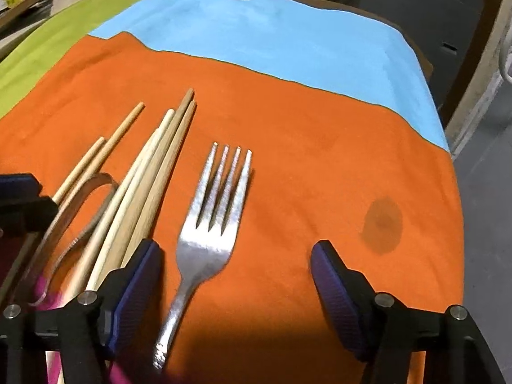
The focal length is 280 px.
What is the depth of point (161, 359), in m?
0.09
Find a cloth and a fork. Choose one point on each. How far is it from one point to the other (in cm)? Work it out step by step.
Cloth: at (261, 375), depth ≈ 8.5 cm
Fork: at (206, 241), depth ≈ 11.9 cm
Gap across the image ≈ 5.3 cm
Depth gap = 11.9 - 8.5 = 3.4 cm
Straight-line distance = sqrt(gap across the image^2 + depth gap^2) = sqrt(5.3^2 + 3.4^2) = 6.3 cm
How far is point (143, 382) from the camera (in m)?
0.08
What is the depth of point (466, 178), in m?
0.63
